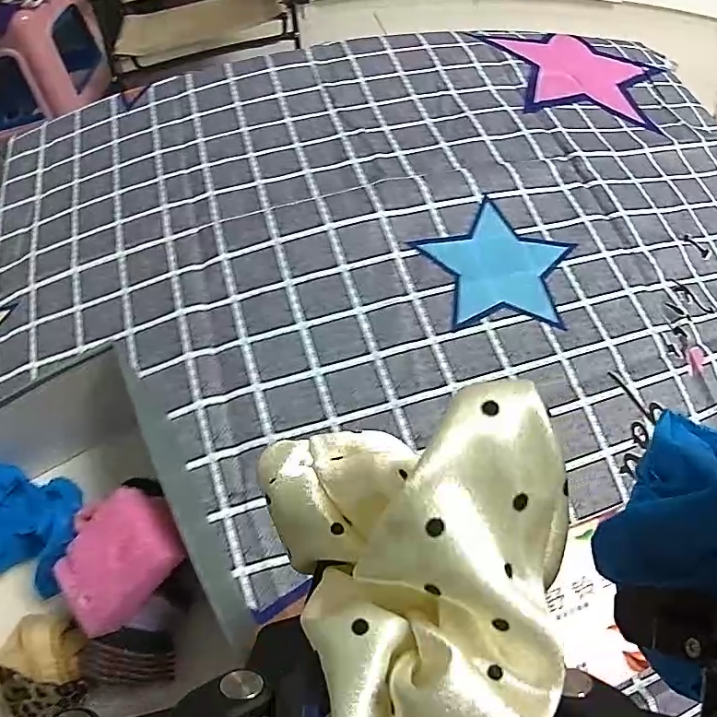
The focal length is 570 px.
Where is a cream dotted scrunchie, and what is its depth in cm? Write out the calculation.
Location: (431, 599)
Opposite edges: (309, 640), (551, 582)
Size in pixels = √((551 − 309)² + (640 − 582)²) = 249 px
Actual size ≈ 3.7 cm
Depth = focal length × actual size ÷ size in pixels = 570 × 3.7 ÷ 249 = 8.5 cm
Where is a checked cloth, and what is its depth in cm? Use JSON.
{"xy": [323, 221], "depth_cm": 42.1}
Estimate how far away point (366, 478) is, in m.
0.09
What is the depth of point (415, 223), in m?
0.43
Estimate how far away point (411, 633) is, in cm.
7.7
